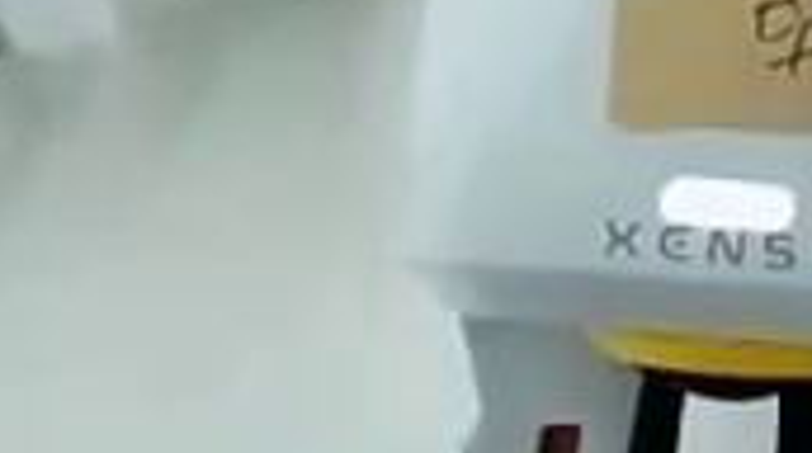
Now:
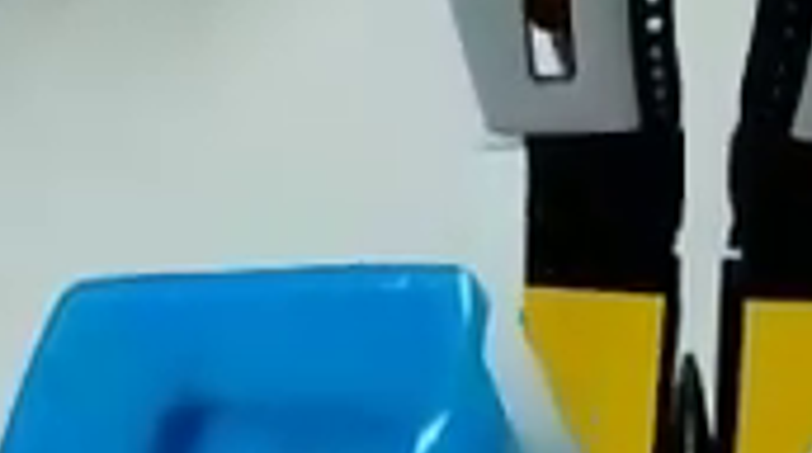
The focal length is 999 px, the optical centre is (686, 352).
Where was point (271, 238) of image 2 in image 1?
hidden
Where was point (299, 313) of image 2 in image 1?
out of view
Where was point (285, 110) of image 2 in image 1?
hidden
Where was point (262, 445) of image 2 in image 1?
out of view
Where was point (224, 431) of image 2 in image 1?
out of view
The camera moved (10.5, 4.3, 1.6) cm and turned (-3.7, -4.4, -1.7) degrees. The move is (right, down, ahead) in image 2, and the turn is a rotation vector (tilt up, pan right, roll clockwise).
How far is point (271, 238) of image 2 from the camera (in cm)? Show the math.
In image 1: hidden, so can't triangulate
Depth by eye ~ 30.0 cm
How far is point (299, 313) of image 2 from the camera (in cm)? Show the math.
In image 1: out of view, so can't triangulate
Depth by eye ~ 22.5 cm
